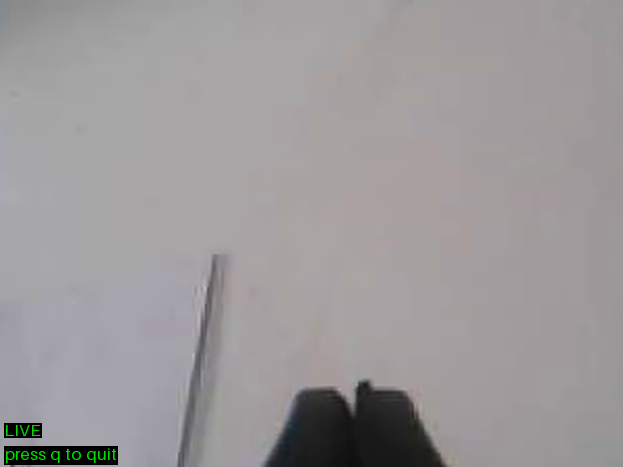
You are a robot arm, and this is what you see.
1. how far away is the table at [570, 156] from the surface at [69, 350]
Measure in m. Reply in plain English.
The surface at [69, 350] and the table at [570, 156] are 0.172 m apart.
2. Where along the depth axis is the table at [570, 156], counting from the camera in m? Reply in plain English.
In camera coordinates, the table at [570, 156] has a depth of 0.320 m.
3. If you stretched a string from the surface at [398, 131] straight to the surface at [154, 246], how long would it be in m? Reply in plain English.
The distance from the surface at [398, 131] to the surface at [154, 246] is 0.095 m.
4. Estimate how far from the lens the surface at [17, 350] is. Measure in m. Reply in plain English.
The depth of the surface at [17, 350] is 0.342 m.
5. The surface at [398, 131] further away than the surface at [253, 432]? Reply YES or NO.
YES.
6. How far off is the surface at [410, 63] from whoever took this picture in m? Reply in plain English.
The surface at [410, 63] is at a depth of 0.385 m.
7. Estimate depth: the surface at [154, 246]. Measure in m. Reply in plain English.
From where the picture was taken, the surface at [154, 246] is about 0.357 m away.
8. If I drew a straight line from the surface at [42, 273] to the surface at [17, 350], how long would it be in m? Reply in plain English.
The distance from the surface at [42, 273] to the surface at [17, 350] is 0.035 m.
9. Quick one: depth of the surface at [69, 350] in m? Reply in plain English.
Relative to the camera, the surface at [69, 350] sits at a depth of 0.334 m.
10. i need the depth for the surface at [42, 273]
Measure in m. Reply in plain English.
Along the camera's viewing axis, the surface at [42, 273] is 0.367 m out.
